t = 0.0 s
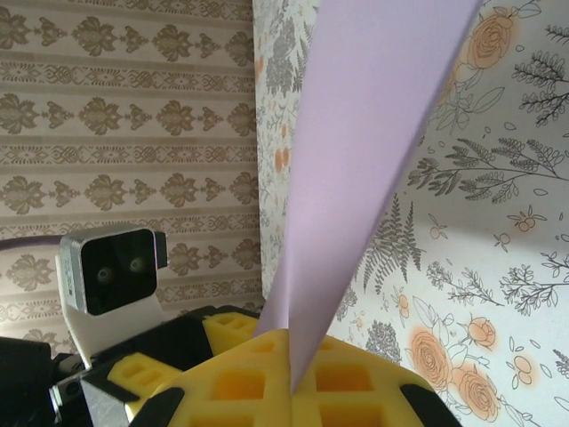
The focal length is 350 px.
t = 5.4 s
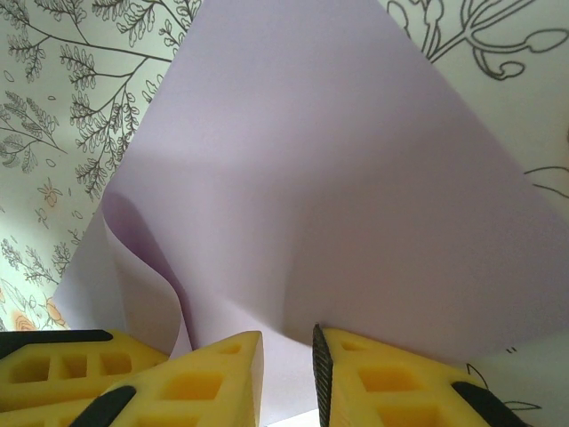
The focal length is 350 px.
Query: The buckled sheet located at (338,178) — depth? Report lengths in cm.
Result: 7.7cm
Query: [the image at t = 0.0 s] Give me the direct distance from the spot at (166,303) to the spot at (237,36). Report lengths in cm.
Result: 56.3cm
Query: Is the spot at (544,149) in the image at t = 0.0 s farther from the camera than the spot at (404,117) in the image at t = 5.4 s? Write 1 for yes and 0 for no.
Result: 1
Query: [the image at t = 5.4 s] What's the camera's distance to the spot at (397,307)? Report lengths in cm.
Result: 7.9cm
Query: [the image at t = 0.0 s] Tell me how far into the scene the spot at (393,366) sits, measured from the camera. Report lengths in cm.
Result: 6.9cm
